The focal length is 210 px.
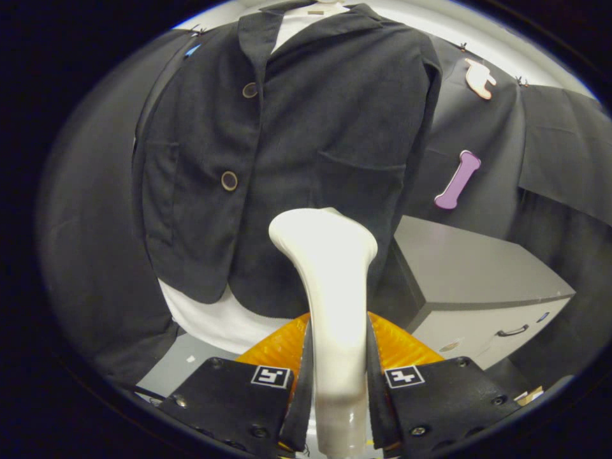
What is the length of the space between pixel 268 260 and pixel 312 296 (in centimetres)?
12.4

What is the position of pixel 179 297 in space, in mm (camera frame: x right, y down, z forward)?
(-221, 126, 279)

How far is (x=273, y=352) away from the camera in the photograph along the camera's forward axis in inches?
3.39

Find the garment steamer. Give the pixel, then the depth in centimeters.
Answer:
[331,299], 11.7 centimeters

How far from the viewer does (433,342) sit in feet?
0.635

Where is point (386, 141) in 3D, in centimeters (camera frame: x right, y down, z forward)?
(8.3, -11.1, 19.1)

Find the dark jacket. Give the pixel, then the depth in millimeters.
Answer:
[312, 140], 194 millimeters

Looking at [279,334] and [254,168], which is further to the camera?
[254,168]

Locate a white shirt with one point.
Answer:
[216, 319]

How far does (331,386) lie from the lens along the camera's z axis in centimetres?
8.1

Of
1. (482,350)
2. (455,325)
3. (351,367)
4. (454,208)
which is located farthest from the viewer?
(454,208)

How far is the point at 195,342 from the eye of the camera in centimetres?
94.9

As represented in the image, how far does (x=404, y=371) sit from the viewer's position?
0.055 meters

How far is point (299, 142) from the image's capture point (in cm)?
19.4

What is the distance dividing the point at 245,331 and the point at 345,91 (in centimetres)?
40.0

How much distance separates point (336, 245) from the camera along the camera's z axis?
0.455 ft

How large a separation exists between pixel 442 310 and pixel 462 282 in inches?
2.61

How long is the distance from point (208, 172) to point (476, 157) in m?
0.917

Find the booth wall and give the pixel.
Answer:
[567,159]

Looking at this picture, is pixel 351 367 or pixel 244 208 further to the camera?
pixel 244 208

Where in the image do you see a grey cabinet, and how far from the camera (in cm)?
[477,280], 19.8 cm

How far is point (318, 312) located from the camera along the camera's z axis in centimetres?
11.6
